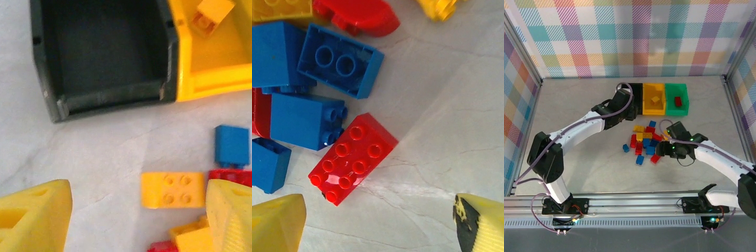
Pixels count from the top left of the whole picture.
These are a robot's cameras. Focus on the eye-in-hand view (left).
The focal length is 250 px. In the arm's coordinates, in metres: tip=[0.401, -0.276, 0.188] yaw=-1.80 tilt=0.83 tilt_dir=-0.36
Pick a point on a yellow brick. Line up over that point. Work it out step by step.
Yellow brick: pixel (173, 189)
Spot straight below the gripper: (114, 195)
Error right in the picture: about 0.053 m
Error up in the picture: about 0.004 m
Picture right, in the arm's axes = (cos(yaw), sin(yaw)) = (cos(-1.80), sin(-1.80)) = (-0.227, -0.974)
Picture up, in the arm's axes = (-sin(yaw), cos(yaw)) = (0.974, -0.227)
Move = error right * picture right + error up * picture up = 0.053 * (-0.227, -0.974) + 0.004 * (0.974, -0.227) = (-0.008, -0.053) m
Target = tip + move = (0.401, -0.276) + (-0.008, -0.053) = (0.393, -0.329) m
Distance to move = sqrt((-0.008)^2 + (-0.053)^2) = 0.054 m
Already lined up (within 0.02 m)? 0.054 >= 0.02, so no
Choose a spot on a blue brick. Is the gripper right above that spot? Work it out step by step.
Blue brick: pixel (232, 145)
Spot straight below the gripper: (114, 195)
Error right in the picture: about 0.118 m
Error up in the picture: about 0.046 m
Picture right, in the arm's axes = (cos(yaw), sin(yaw)) = (cos(-1.80), sin(-1.80)) = (-0.227, -0.974)
Picture up, in the arm's axes = (-sin(yaw), cos(yaw)) = (0.974, -0.227)
Move = error right * picture right + error up * picture up = 0.118 * (-0.227, -0.974) + 0.046 * (0.974, -0.227) = (0.018, -0.125) m
Target = tip + move = (0.401, -0.276) + (0.018, -0.125) = (0.419, -0.401) m
Distance to move = sqrt(0.018^2 + (-0.125)^2) = 0.126 m
Lined up (within 0.02 m)? 0.126 >= 0.02, so no
